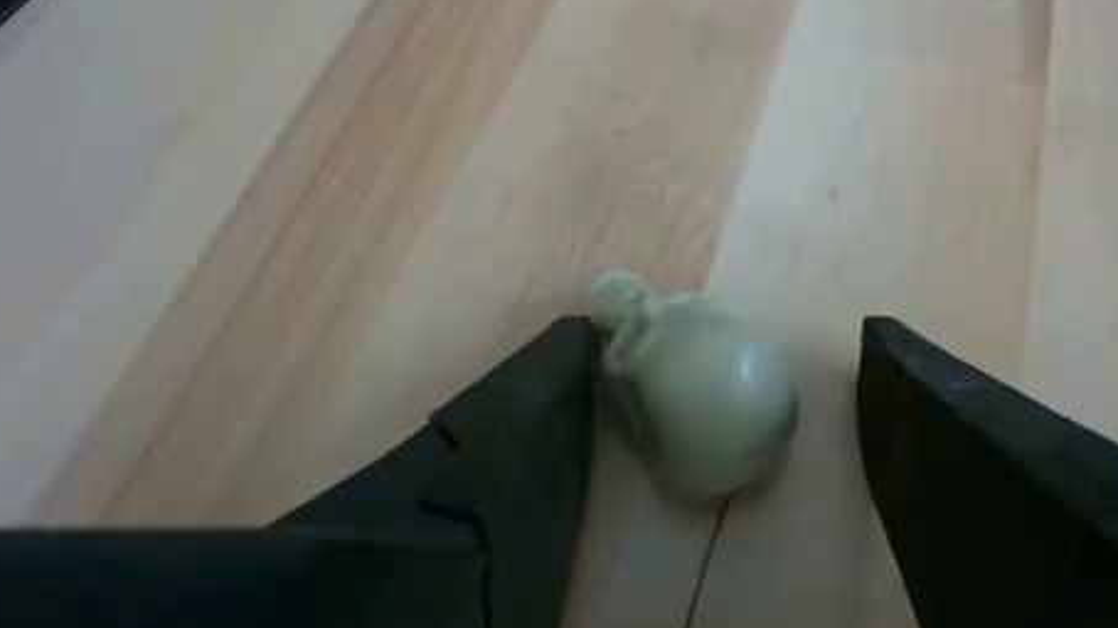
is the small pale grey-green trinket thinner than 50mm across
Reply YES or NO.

YES

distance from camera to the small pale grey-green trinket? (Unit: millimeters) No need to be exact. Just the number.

94

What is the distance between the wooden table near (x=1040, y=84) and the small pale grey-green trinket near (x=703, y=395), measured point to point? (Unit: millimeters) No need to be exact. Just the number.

90

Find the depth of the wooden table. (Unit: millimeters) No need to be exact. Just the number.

141

